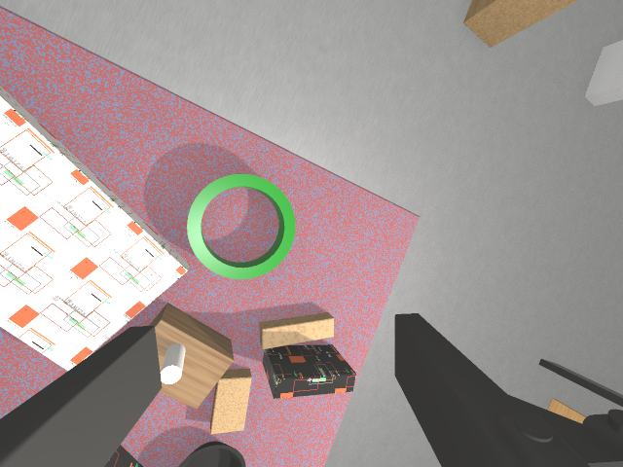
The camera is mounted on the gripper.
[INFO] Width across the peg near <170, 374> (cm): 1.5
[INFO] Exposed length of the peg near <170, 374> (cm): 3.3
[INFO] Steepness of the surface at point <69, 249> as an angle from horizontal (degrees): 0
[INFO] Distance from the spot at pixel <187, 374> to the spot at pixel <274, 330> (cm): 8.5
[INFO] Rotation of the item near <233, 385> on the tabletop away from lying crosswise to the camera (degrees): 80
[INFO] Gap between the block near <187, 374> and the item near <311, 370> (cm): 3.8
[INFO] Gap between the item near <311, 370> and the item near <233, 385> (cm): 1.4
